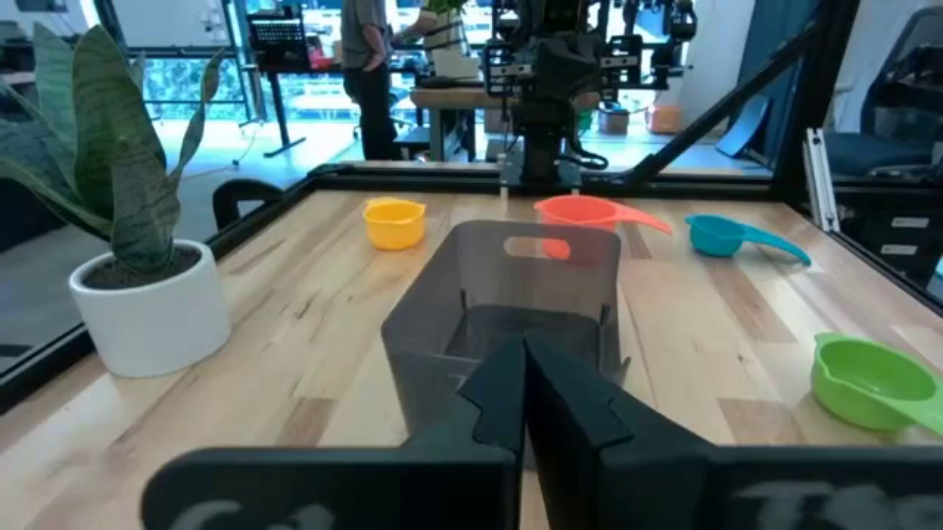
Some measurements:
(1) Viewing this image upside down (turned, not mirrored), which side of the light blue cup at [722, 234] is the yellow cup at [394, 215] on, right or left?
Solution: right
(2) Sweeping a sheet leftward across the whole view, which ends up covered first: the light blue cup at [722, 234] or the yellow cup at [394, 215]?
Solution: the light blue cup
